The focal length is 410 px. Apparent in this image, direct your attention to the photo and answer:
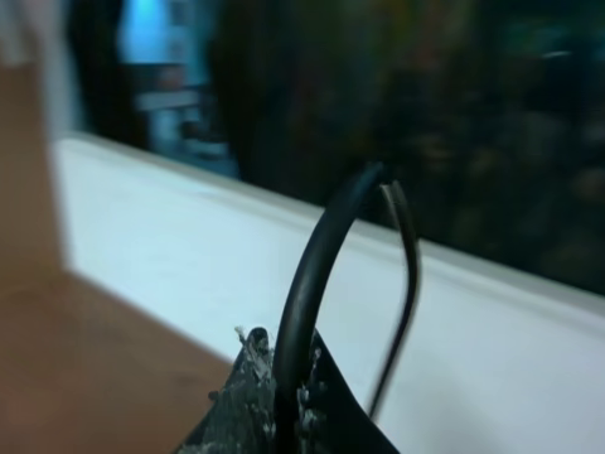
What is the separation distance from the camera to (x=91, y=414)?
70.4 cm

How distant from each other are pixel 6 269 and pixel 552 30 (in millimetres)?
1254

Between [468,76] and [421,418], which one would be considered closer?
[421,418]

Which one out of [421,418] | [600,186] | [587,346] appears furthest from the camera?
[600,186]

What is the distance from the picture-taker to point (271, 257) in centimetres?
72.7

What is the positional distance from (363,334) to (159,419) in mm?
396

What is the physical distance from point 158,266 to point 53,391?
305mm

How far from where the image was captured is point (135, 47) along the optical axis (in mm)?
871

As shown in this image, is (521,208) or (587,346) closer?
(587,346)

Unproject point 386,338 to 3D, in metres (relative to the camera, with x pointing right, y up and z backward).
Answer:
(0.134, -0.180, -0.671)

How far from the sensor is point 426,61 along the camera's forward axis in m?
0.845

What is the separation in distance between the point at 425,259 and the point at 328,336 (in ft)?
0.750

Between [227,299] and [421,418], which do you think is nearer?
[421,418]

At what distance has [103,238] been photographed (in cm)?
94.2

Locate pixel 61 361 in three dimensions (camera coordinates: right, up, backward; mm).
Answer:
(-493, -275, -800)

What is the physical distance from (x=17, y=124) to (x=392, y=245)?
0.840 meters

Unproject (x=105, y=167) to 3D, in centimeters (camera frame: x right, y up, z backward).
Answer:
(-43.0, 13.0, -86.1)

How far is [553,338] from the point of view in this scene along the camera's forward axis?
0.557 metres

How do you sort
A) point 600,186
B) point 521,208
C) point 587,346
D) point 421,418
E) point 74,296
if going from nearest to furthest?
point 587,346 < point 421,418 < point 600,186 < point 521,208 < point 74,296

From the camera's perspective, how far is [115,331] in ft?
2.954

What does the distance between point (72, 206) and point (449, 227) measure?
2.933ft

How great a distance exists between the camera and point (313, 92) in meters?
0.944

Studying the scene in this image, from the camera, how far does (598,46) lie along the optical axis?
0.731m
